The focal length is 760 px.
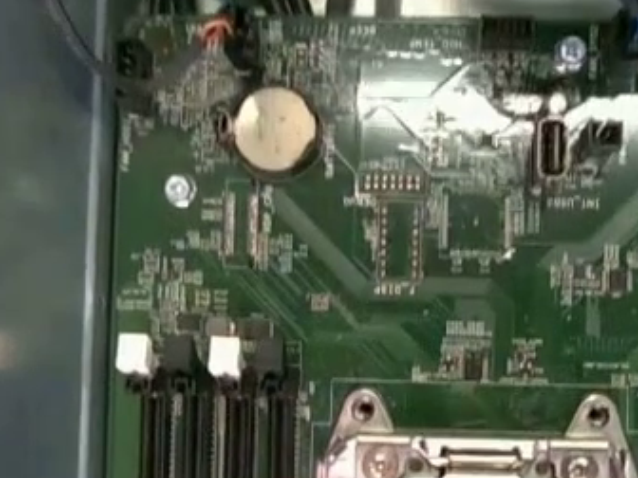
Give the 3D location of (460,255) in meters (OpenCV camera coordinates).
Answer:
(0.034, 0.004, 0.180)

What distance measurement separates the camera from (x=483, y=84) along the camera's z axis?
186 millimetres

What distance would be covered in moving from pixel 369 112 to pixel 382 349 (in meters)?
0.058

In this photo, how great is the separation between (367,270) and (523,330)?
0.040m

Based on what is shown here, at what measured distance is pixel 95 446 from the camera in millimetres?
183

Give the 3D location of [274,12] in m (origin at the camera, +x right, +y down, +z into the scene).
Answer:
(-0.011, -0.059, 0.208)

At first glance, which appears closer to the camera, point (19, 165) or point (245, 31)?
point (19, 165)

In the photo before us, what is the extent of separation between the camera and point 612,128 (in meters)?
0.172

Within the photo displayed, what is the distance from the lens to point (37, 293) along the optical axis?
0.166 metres

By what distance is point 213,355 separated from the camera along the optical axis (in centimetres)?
16.8

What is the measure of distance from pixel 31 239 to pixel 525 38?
0.394 ft

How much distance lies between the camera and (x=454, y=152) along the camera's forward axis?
0.184 meters

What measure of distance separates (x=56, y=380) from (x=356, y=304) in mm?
69

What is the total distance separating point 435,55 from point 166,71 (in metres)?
0.066

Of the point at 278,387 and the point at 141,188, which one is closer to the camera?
the point at 278,387

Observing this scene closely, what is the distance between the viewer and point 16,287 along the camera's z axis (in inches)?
6.22

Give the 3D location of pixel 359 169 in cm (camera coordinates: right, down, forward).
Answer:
(1.0, -1.7, 18.7)

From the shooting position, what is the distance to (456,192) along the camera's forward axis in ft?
0.599

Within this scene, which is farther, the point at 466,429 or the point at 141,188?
the point at 141,188

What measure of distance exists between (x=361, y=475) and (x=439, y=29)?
10.9 cm

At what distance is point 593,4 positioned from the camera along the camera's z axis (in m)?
0.198
